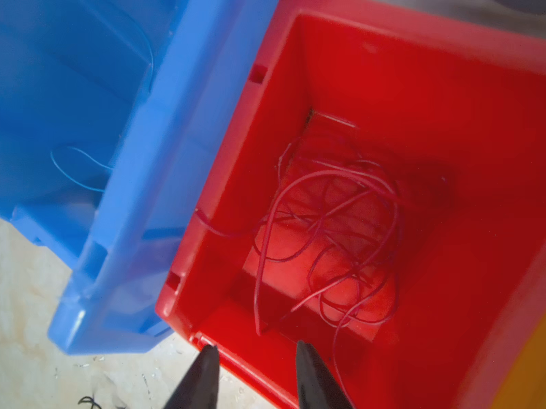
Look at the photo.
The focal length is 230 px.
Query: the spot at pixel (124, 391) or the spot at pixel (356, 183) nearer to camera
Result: The spot at pixel (356, 183).
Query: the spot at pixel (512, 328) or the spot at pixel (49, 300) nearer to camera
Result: The spot at pixel (512, 328).
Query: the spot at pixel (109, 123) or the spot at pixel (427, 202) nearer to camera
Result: The spot at pixel (427, 202).
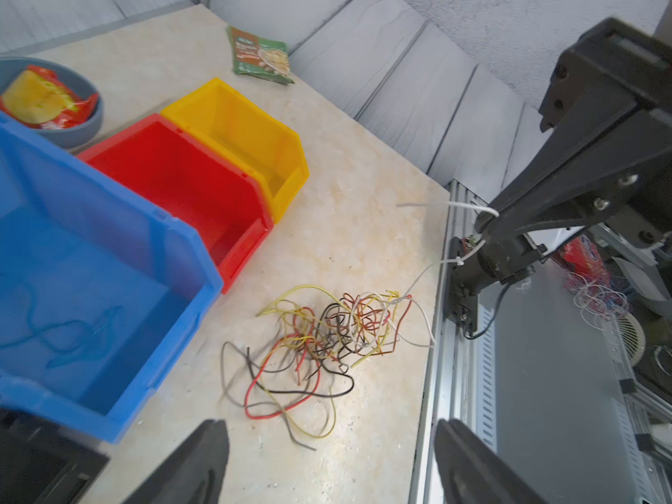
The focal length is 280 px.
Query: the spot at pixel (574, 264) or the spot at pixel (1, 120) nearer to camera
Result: The spot at pixel (1, 120).
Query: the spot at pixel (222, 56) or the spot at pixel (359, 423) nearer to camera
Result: The spot at pixel (359, 423).
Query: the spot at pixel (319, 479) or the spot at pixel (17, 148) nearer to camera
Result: The spot at pixel (17, 148).
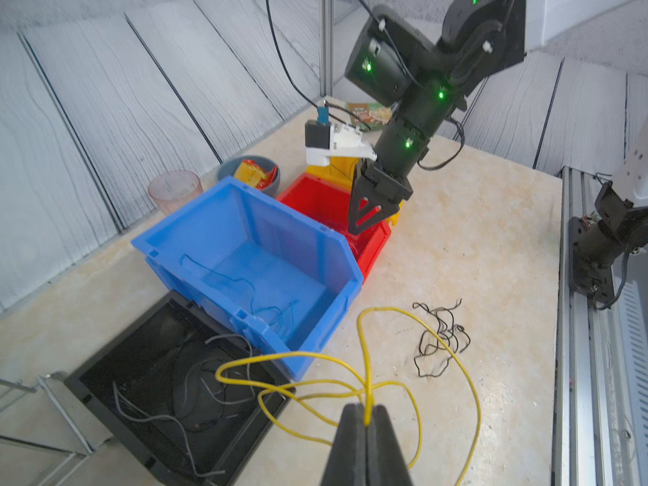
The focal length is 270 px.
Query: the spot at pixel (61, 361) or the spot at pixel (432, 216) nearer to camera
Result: The spot at pixel (61, 361).
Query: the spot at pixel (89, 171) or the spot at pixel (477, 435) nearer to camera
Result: The spot at pixel (477, 435).
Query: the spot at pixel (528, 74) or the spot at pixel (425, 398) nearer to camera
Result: The spot at pixel (425, 398).
